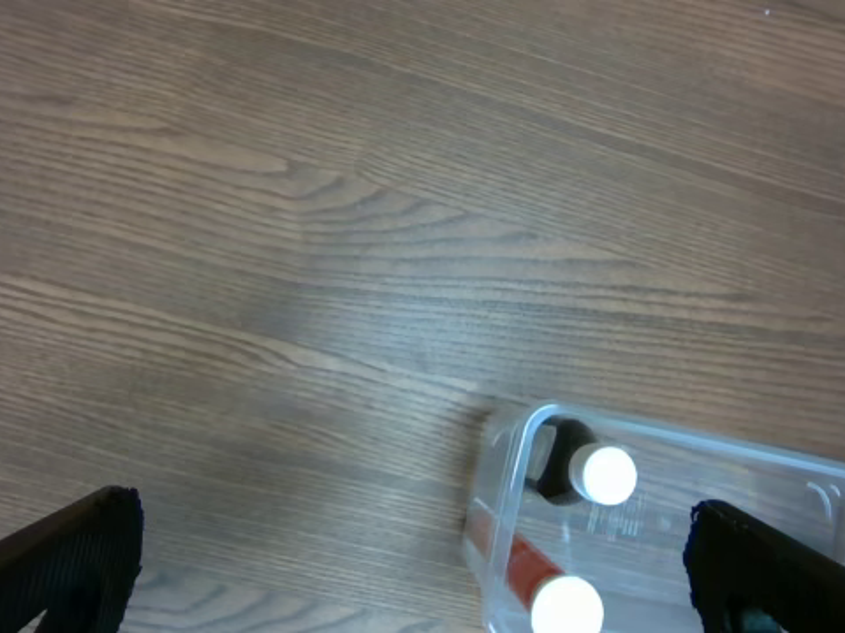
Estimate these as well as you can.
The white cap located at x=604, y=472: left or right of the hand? right
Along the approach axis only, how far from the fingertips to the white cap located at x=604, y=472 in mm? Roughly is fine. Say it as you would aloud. one hundred sixty millimetres
